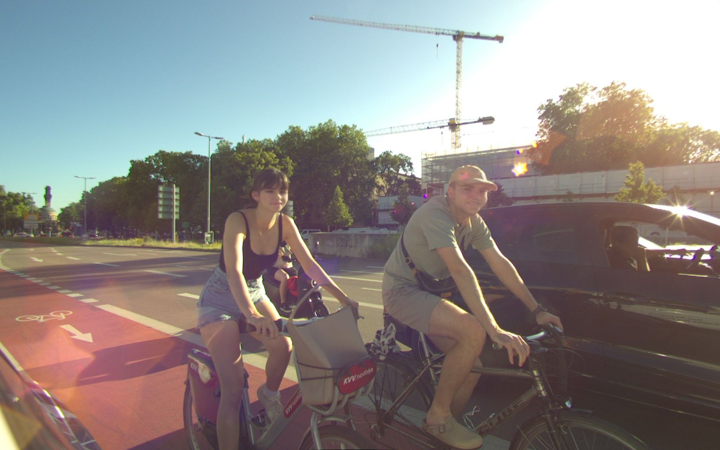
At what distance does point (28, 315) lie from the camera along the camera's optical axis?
6.75 metres

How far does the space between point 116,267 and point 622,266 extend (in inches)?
688

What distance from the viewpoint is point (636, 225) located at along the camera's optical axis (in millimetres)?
3365

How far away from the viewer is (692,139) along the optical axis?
183 ft

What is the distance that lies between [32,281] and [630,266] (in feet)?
49.1

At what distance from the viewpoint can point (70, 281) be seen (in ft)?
37.3

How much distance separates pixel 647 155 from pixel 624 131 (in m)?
3.80

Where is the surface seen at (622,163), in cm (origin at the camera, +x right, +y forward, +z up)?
(3548, 4953, 771)

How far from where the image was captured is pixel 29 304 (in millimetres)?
7749

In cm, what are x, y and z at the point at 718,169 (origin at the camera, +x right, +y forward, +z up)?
(3532, 3628, 510)

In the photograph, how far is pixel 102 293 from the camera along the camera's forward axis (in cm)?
910

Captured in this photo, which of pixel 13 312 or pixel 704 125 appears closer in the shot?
pixel 13 312

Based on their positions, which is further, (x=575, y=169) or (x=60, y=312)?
(x=575, y=169)

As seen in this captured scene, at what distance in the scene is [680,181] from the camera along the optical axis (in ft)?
124

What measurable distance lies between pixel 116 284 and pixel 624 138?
5520 centimetres

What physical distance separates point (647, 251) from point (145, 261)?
2063 cm

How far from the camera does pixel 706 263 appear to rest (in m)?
3.26

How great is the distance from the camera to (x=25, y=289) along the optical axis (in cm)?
974

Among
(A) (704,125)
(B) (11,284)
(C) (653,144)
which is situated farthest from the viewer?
(A) (704,125)

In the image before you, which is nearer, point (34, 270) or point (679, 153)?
point (34, 270)

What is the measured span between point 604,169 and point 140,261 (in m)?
51.6

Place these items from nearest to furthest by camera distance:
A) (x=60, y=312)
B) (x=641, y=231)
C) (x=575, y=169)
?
(x=641, y=231) → (x=60, y=312) → (x=575, y=169)

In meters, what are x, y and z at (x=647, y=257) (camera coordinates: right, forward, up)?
(2.55, 3.26, -0.29)
